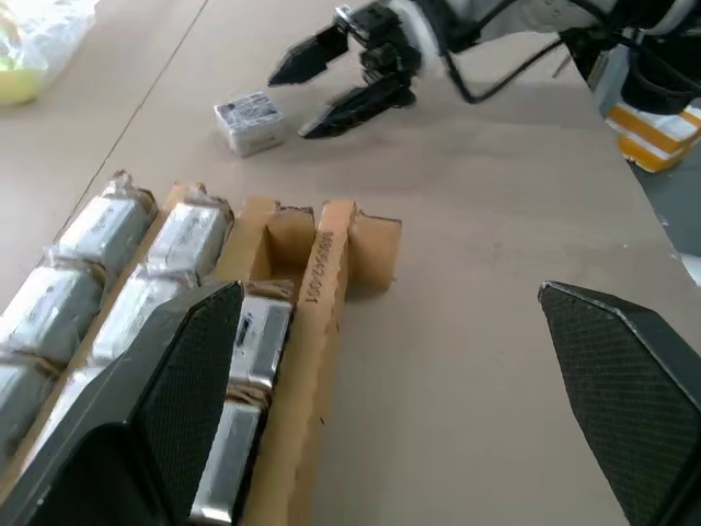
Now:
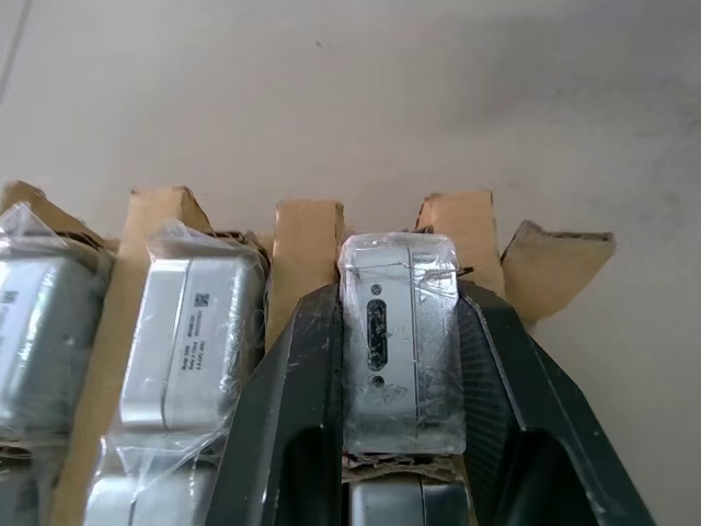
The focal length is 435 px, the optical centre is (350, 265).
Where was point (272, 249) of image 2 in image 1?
[236, 213]
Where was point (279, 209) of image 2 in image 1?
[246, 199]
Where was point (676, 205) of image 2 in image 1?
[490, 242]
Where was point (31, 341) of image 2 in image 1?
[113, 228]
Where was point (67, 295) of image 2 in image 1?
[133, 216]
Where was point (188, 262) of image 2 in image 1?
[193, 206]
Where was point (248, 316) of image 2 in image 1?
[214, 233]
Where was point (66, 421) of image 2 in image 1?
[117, 269]
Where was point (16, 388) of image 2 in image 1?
[103, 244]
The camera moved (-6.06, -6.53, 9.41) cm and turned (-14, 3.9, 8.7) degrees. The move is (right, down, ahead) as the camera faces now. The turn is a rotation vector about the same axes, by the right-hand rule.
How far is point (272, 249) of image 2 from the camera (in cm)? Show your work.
Same point in image 1: (236, 213)
Lens distortion: small
Corrected for the turn = (236, 213) rotated by (14, -3.9, -8.7) degrees = (180, 120)
Parallax in y = 120 - 249 = -129 px
Pixels from centre = 120 - 265 = -145 px
Depth = (focal length · move down - pixels from centre · move ahead) / parallax = (435 · (-6.53) - (-145) · 9.41) / (-129) = (-2840.55 - (-1364.45)) / (-129) = -1476.1 / (-129) = 11.4 cm
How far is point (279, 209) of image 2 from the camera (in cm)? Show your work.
Same point in image 1: (246, 199)
Lens distortion: small
Corrected for the turn = (246, 199) rotated by (14, -3.9, -8.7) degrees = (188, 102)
Parallax in y = 102 - 209 = -107 px
Pixels from centre = 102 - 265 = -163 px
Depth = (focal length · move down - pixels from centre · move ahead) / parallax = (435 · (-6.53) - (-163) · 9.41) / (-107) = (-2840.55 - (-1533.83)) / (-107) = -1306.72 / (-107) = 12.2 cm
